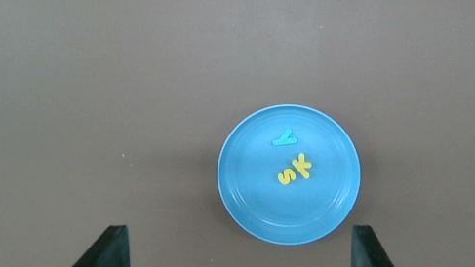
### How far away along the pointing direction is the blue plate @ (289,164) from the gripper fingertips? Tell me briefly.
Around 37.1 cm to go.

### The blue plate @ (289,164), left or right of the fingertips, and how much? Tell me briefly.
Around 4.4 cm right.

